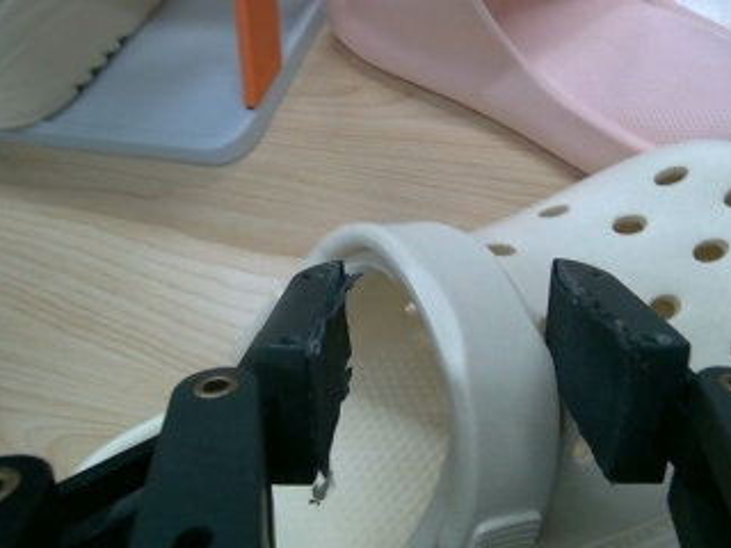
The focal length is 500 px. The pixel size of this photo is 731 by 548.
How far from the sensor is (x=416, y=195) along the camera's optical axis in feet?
0.784

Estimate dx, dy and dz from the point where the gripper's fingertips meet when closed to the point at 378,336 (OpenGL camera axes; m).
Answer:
(-0.015, -0.011, -0.031)

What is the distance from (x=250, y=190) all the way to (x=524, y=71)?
14.9 centimetres

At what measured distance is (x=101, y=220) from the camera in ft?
0.943

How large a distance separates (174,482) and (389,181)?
0.208 m

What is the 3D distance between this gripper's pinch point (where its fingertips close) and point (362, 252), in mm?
22

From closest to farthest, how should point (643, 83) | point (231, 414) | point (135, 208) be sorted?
point (231, 414)
point (643, 83)
point (135, 208)

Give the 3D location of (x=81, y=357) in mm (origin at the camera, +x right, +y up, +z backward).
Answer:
(-134, -39, -246)

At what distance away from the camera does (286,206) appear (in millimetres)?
257

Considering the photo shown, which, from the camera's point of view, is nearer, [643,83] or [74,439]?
[643,83]

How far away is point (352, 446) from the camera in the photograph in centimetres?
15.4

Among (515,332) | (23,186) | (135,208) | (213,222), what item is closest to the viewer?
(515,332)

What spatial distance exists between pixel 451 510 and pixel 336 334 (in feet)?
0.115

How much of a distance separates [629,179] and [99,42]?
0.341 m

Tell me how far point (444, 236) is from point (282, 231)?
0.160m

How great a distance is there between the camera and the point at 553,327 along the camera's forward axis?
91mm

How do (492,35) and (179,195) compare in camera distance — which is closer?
(492,35)

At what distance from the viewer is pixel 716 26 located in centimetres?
20.3

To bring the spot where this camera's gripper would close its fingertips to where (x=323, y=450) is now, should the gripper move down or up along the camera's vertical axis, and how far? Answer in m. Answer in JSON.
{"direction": "down", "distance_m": 0.021}

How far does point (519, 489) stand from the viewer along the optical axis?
8.2cm

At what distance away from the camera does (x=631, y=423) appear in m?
0.067

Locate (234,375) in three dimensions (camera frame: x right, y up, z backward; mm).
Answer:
(-18, -14, -72)

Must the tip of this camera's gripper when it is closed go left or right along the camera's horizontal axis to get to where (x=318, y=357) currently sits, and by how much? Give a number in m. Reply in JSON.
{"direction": "left", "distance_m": 0.025}

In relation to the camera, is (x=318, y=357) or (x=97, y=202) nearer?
(x=318, y=357)

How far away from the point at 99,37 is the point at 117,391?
24.0 cm

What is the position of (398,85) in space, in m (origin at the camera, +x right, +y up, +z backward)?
(0.019, 0.107, -0.280)

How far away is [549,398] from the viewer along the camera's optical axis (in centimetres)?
8.6
